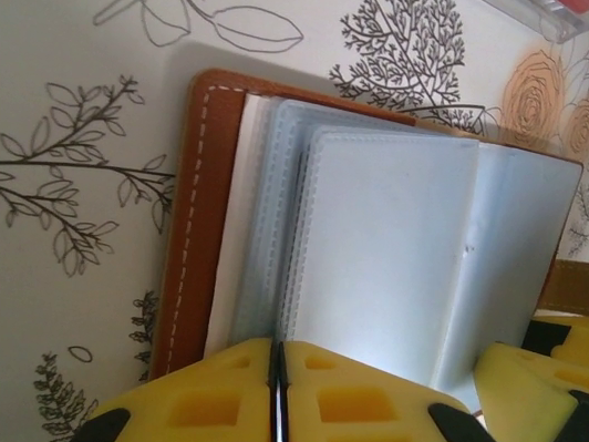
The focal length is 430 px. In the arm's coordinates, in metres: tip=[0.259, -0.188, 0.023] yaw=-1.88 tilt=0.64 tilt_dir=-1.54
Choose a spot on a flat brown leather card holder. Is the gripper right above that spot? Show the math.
Flat brown leather card holder: at (190, 224)
Where the gripper would land: (254, 339)
Offset right in the image ≈ -0.017 m
Offset up in the image ≈ 0.033 m
Image right, in the arm's axes = (cos(yaw), sin(yaw)) = (cos(-1.88), sin(-1.88)) = (-0.304, -0.953)
Image up, in the arm's axes = (-sin(yaw), cos(yaw)) = (0.953, -0.304)
Move = offset right × image right + offset up × image up = -0.017 × (-0.304, -0.953) + 0.033 × (0.953, -0.304) = (0.037, 0.006) m
Target = tip + move = (0.259, -0.188) + (0.037, 0.006) = (0.296, -0.182) m
Length of the move = √(0.037² + 0.006²) = 0.037 m
Lined up (within 0.02 m)? 0.037 ≥ 0.02, so no
